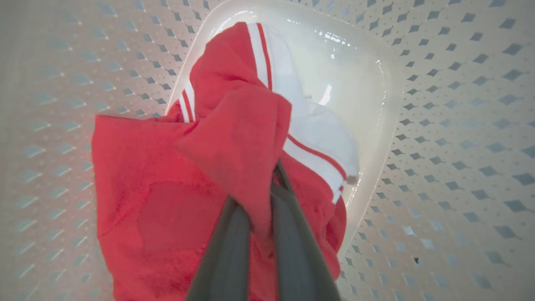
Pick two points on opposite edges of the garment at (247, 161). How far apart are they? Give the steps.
Real span: about 19.5 cm
Edges: (95, 171), (356, 155)
Span in pixels = sqrt((356 - 95)^2 + (171 - 155)^2) = 261 px
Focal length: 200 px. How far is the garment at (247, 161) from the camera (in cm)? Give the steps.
Distance = focal length * real span / span in pixels = 200 * 19.5 / 261 = 14.9 cm
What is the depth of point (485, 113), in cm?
9.3
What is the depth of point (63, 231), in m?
0.12
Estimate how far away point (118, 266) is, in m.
0.15
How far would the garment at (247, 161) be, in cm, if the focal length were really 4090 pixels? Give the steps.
Distance = focal length * real span / span in pixels = 4090 * 19.5 / 261 = 305.6 cm
